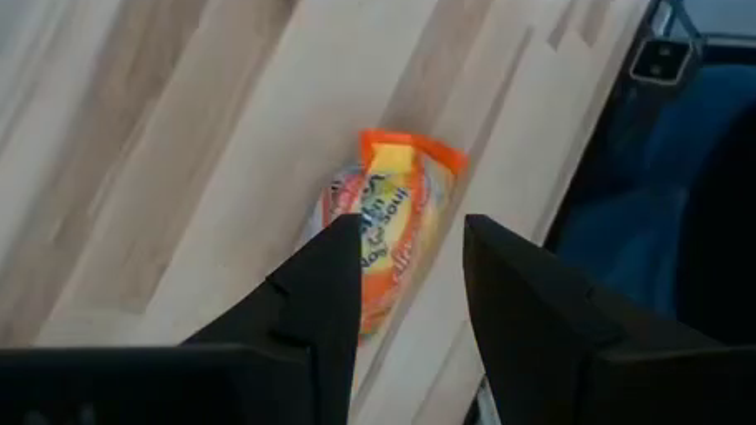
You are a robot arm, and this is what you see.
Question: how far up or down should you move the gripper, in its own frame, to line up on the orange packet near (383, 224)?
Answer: Down by 9.7 centimetres

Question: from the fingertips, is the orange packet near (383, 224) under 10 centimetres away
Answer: No

